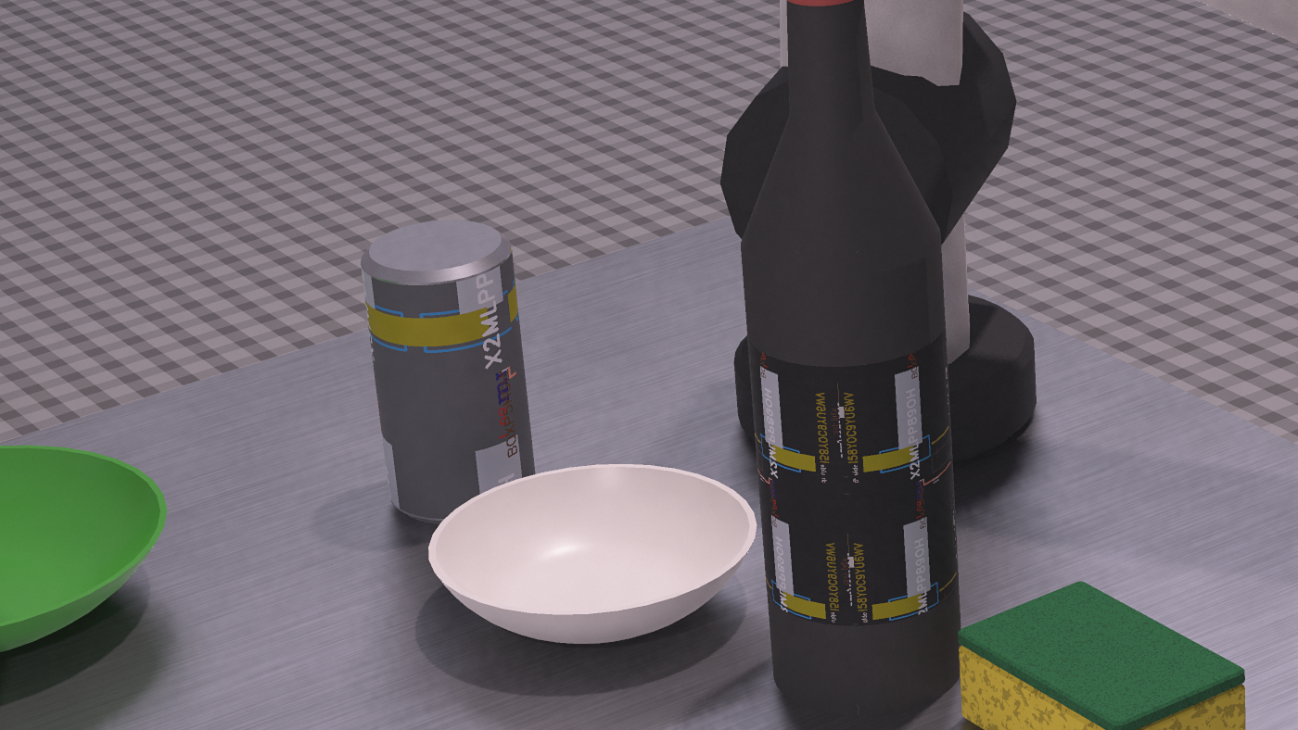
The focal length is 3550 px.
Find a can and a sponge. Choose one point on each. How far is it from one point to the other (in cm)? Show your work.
Can: pixel (447, 364), depth: about 153.5 cm
Sponge: pixel (1092, 670), depth: about 132.7 cm
Gap in the image plane: about 27.7 cm
Depth gap = 153.5 - 132.7 = 20.8 cm
Straight-line distance = sqrt(gap in the image plane^2 + depth gap^2) = sqrt(27.7^2 + 20.8^2) = 34.6 cm
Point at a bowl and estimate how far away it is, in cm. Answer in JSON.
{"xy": [593, 550], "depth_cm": 152.4}
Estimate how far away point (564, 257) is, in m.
3.522
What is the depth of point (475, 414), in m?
1.547
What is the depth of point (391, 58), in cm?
412.1
